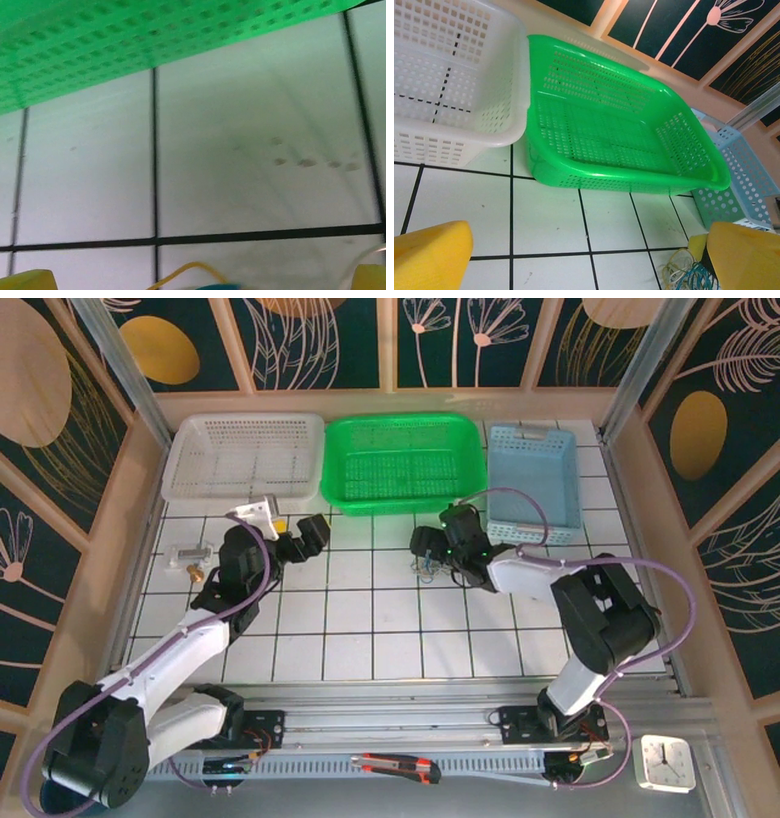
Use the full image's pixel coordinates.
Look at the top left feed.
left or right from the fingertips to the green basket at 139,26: left
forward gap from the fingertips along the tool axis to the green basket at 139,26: 7 cm
